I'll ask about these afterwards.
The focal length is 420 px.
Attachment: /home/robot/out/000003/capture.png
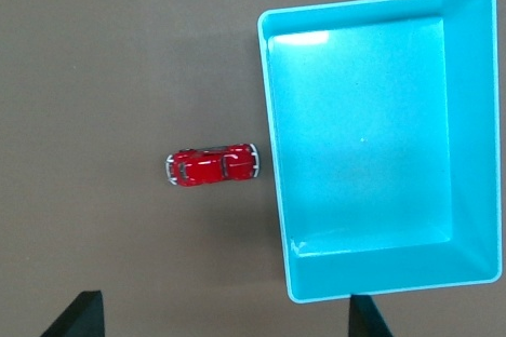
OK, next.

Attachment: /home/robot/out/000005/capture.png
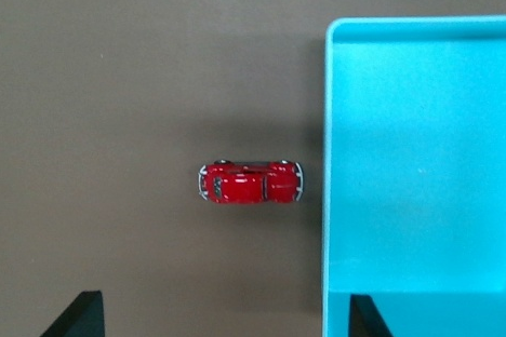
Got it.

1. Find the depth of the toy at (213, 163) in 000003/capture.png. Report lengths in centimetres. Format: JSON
{"value_cm": 50.5}
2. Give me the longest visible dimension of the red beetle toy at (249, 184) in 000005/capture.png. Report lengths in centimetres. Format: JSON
{"value_cm": 11.5}
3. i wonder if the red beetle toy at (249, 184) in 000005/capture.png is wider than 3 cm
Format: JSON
{"value": true}
